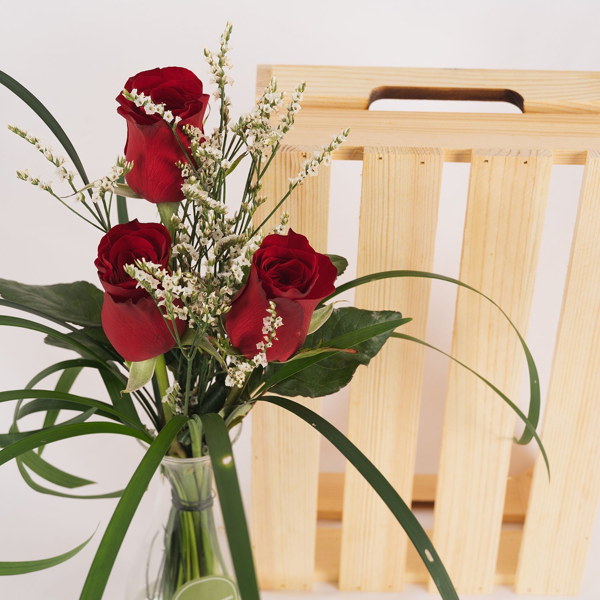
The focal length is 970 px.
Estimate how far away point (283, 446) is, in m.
0.591
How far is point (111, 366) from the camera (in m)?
0.488
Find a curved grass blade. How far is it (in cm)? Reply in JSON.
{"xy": [449, 279], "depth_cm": 49.4}
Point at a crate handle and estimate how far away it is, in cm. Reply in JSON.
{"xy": [446, 95], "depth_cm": 59.6}
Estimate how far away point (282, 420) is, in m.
0.583
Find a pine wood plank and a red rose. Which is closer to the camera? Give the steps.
Pine wood plank: pixel (487, 354), depth ~ 57.0 cm
Red rose: pixel (130, 299), depth ~ 40.5 cm
Compare the depths: 40.5 < 57.0
Answer: red rose
